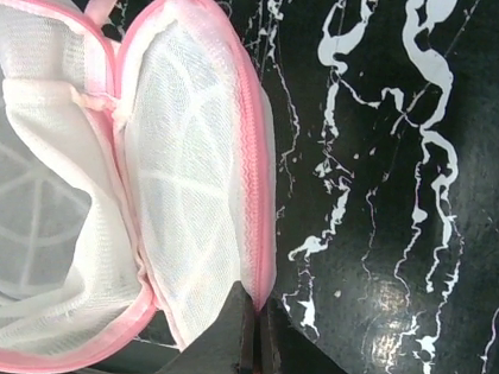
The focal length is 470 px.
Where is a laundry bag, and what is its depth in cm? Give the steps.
Pixel: (77, 181)
Edge pixels: (76, 6), (76, 368)
Size in the image = 368 − 6 = 362 px
True size ≈ 15.9 cm
Distance = focal length × true size / size in the image = 470 × 15.9 / 362 = 20.6 cm
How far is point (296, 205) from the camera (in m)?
0.250
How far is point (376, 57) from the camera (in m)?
0.223
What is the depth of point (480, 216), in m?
0.226
